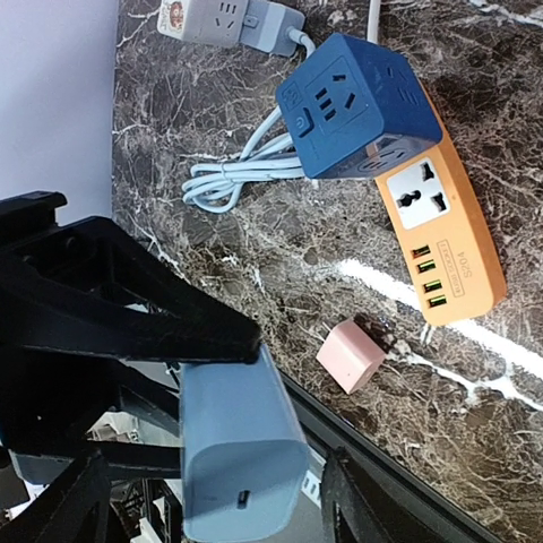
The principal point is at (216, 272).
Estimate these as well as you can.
Please report the offset of the pink plug from the fingertips as a signed x, y, z triple in metres along the camera axes x right, y down, z forward. Answer: (0.098, 0.010, 0.181)
Starting at the gripper's fingertips, how far do you go along each camera axis (x right, y down, z forward) to get to the white adapter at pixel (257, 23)? Answer in metres as x, y, z. Answer: (0.035, -0.262, 0.186)
Assuming camera axes x right, y down, z forward, what's the position vector of the blue cube socket with respect to the gripper fingertips, in metres? Answer: (0.065, -0.125, 0.067)
